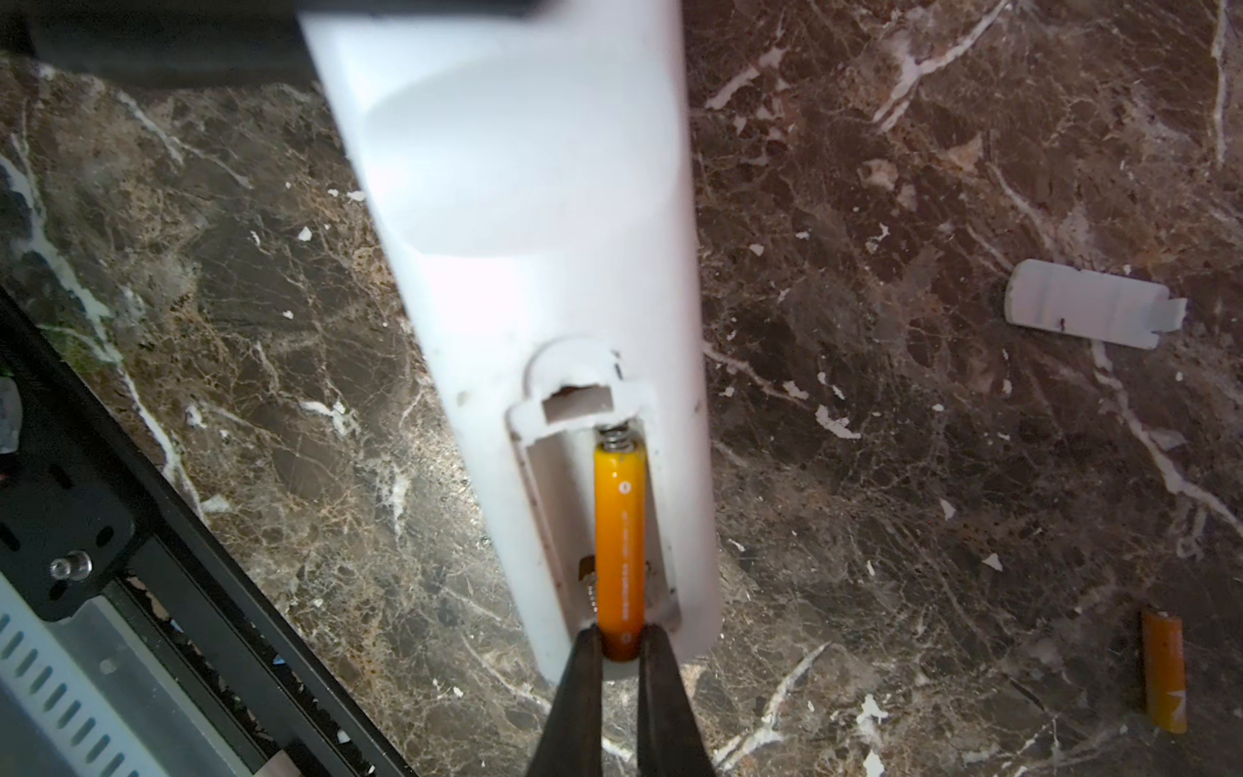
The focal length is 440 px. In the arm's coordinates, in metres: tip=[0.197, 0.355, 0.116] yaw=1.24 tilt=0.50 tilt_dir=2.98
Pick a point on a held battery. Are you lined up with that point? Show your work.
Held battery: at (619, 539)
Where the gripper would land: (633, 528)
Gap right in the image ≈ 0.002 m
Gap up in the image ≈ 0.026 m (measured parallel to the ground, though from here the point appears below the landing spot)
Image right, in the arm's axes = (cos(yaw), sin(yaw)) = (cos(1.24), sin(1.24)) = (0.325, 0.946)
Image up, in the arm's axes = (-sin(yaw), cos(yaw)) = (-0.946, 0.325)
Move = gap right * image right + gap up * image up = 0.002 * (0.325, 0.946) + 0.026 * (-0.946, 0.325) = (-0.024, 0.010) m
Goal = tip + move = (0.197, 0.355) + (-0.024, 0.010) = (0.173, 0.365) m
Length of the move = sqrt((-0.024)^2 + 0.010^2) = 0.026 m
Lined up (within 0.02 m)? 0.026 >= 0.02, so no
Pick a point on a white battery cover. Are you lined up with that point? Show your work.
White battery cover: at (1086, 312)
Where the gripper would land: (633, 528)
Gap right in the image ≈ 0.186 m
Gap up in the image ≈ 0.088 m
Image right, in the arm's axes = (cos(yaw), sin(yaw)) = (cos(1.24), sin(1.24)) = (0.325, 0.946)
Image up, in the arm's axes = (-sin(yaw), cos(yaw)) = (-0.946, 0.325)
Move = gap right * image right + gap up * image up = 0.186 * (0.325, 0.946) + 0.088 * (-0.946, 0.325) = (-0.023, 0.205) m
Goal = tip + move = (0.197, 0.355) + (-0.023, 0.205) = (0.174, 0.560) m
Length of the move = sqrt((-0.023)^2 + 0.205^2) = 0.206 m
Lined up (within 0.02 m)? 0.206 >= 0.02, so no
